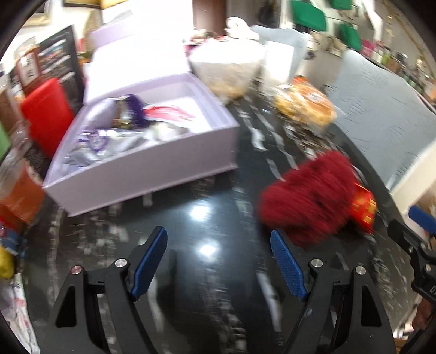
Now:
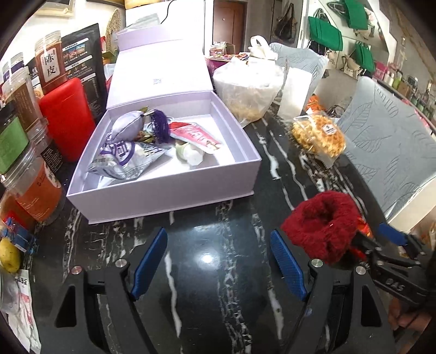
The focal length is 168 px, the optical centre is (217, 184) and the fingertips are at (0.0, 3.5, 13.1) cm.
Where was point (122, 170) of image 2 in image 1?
[97, 156]
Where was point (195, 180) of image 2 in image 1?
[170, 155]
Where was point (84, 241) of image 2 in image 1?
[65, 235]
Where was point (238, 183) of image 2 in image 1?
[215, 154]
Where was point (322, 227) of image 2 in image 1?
[315, 196]
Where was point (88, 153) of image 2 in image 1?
[65, 145]
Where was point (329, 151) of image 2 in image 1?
[317, 118]
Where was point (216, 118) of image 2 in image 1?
[194, 98]
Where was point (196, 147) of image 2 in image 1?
[171, 124]
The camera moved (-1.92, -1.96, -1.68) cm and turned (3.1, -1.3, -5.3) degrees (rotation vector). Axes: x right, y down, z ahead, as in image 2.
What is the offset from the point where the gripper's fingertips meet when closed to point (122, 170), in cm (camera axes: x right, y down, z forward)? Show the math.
Match in image 1: (97, 156)
Lens distortion: too large to triangulate
Depth ≈ 17.7 cm
Right of the camera ≈ -11.3 cm
Down from the camera ≈ -1.7 cm
Offset = (right, down, depth) - fingertips = (-11.3, -1.7, 17.7) - (0.0, 3.5, 13.1) = (-11.3, -5.2, 4.6) cm
Is that point where the fingertips would close? no
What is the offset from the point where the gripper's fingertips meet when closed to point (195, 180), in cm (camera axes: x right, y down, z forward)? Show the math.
Match in image 1: (170, 155)
Lens distortion: too large to triangulate
Depth ≈ 16.5 cm
Right of the camera = (x - centre x) * depth / focal length = (195 - 217) * 16.5 / 168 = -2.2 cm
Down from the camera = (y - centre y) * depth / focal length = (180 - 184) * 16.5 / 168 = -0.4 cm
Offset = (right, down, depth) - fingertips = (-2.2, -0.4, 16.5) - (0.0, 3.5, 13.1) = (-2.2, -3.9, 3.4) cm
Is that point where the fingertips would close? no
